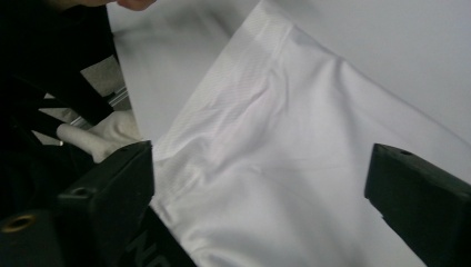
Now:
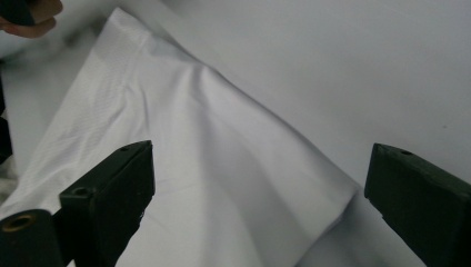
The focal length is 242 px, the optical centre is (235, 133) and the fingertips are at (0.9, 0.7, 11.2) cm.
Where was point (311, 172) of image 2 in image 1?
out of view
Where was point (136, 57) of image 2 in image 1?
[281, 44]
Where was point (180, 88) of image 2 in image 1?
[322, 77]
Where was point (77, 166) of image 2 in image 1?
[215, 135]
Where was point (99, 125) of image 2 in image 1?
[241, 101]
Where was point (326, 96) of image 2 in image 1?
out of view
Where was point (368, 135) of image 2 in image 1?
out of view
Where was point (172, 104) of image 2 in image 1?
[313, 90]
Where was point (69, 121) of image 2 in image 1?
[212, 95]
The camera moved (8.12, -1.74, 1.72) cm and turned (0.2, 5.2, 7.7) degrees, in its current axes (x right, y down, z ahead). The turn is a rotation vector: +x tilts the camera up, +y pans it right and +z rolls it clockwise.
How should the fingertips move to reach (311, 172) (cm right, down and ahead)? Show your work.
In image 1: out of view, so can't triangulate
Depth by eye ≈ 12.8 cm
Right of the camera = (x - centre x) · depth / focal length = (311 - 235) · 12.8 / 242 = 4.0 cm
Down from the camera = (y - centre y) · depth / focal length = (172 - 133) · 12.8 / 242 = 2.1 cm
From the fingertips = (right, down, depth) - fingertips = (4.0, 2.1, 12.8) - (0.9, 0.7, 11.2) = (3.1, 1.4, 1.6) cm
Would the fingertips close on that exact spot? no
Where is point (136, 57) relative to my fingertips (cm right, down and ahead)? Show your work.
In image 1: (281, 44)
Lens distortion: small
With the camera's turn undone = (281, 44) rotated by (-0.2, -5.2, -7.7) degrees = (247, 42)
Disparity in x = 247 - 136 = 111 px
Pixels from centre = 247 - 235 = 12 px
Depth = (focal length · move right - pixels from centre · move ahead) / disparity = (242 · 8.12 - 12 · 1.72) / 111 = (1965.04 - 20.64) / 111 = 1944.4 / 111 = 17.5 cm
Right of the camera = (x - centre x) · depth / focal length = (136 - 235) · 17.5 / 242 = -7.2 cm
Down from the camera = (y - centre y) · depth / focal length = (57 - 133) · 17.5 / 242 = -5.5 cm
From the fingertips = (right, down, depth) - fingertips = (-7.2, -5.5, 17.5) - (0.9, 0.7, 11.2) = (-8.1, -6.2, 6.3) cm
Would the fingertips close on that exact spot? no
